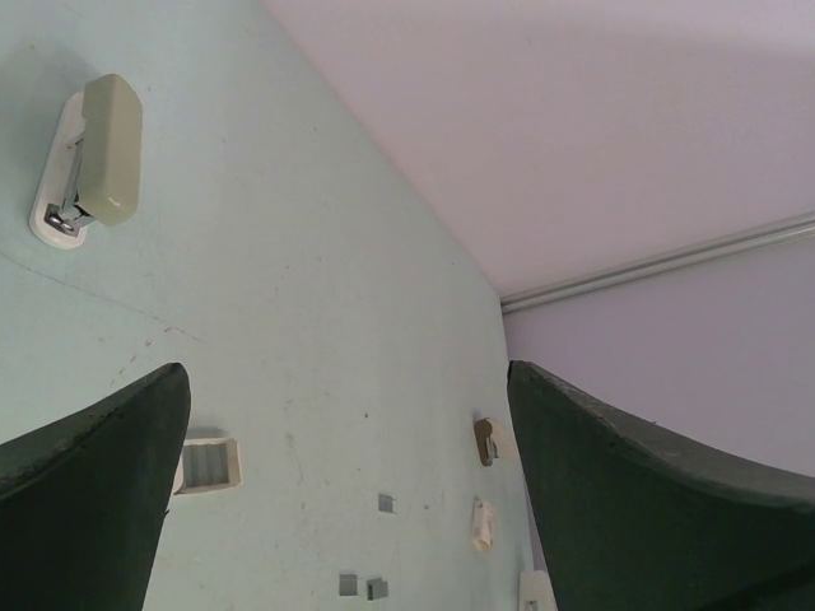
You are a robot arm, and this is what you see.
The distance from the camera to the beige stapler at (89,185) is 0.28 m.
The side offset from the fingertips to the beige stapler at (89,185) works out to 0.13 m left.
